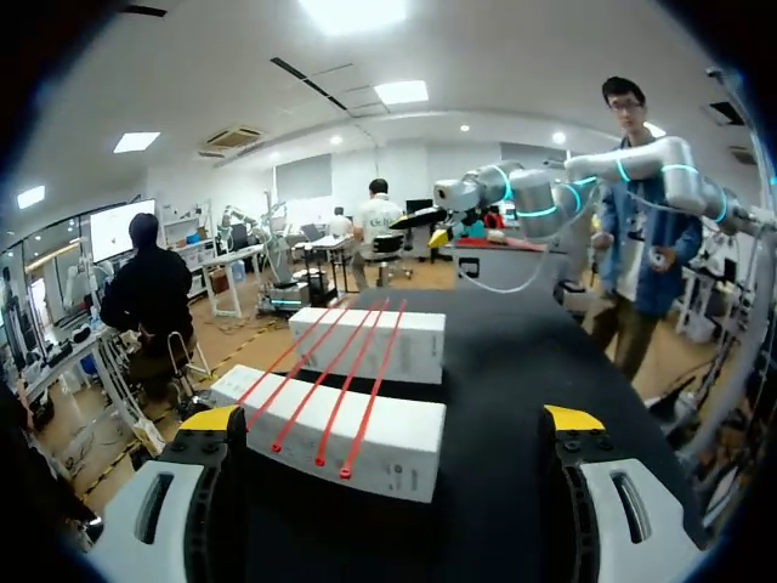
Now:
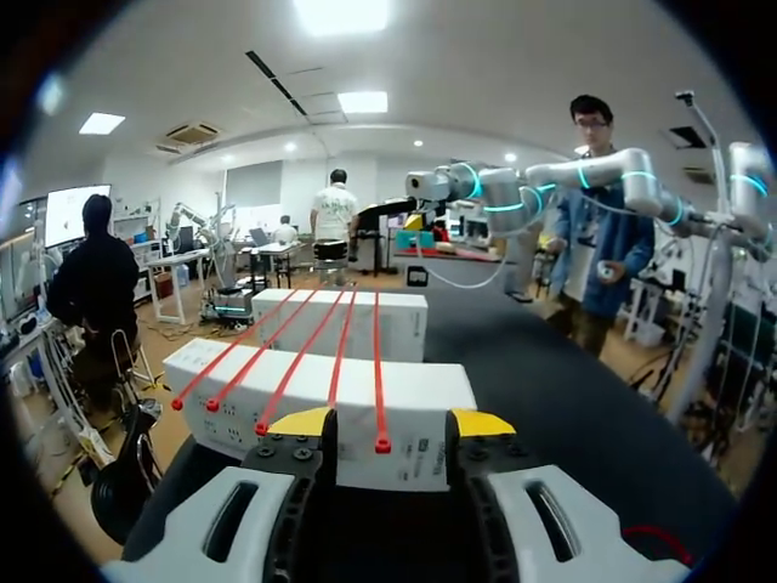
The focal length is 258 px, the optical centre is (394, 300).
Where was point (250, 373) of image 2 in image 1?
[275, 401]
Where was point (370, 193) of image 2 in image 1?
[422, 180]
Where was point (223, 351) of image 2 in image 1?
[257, 380]
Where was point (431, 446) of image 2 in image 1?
[404, 470]
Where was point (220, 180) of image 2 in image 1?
[269, 177]
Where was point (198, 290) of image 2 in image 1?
[254, 284]
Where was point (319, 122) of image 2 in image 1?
[361, 114]
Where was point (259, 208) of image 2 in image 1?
[311, 200]
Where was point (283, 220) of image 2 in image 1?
[337, 211]
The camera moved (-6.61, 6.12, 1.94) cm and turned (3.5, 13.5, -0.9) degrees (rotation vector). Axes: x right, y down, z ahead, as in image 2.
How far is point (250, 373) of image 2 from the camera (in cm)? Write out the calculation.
Same point in image 1: (275, 401)
Lens distortion: too large to triangulate
Estimated depth ≈ 17.9 cm
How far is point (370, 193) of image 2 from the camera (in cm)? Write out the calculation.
Same point in image 1: (422, 180)
Lens distortion: too large to triangulate
Estimated depth ≈ 494.1 cm
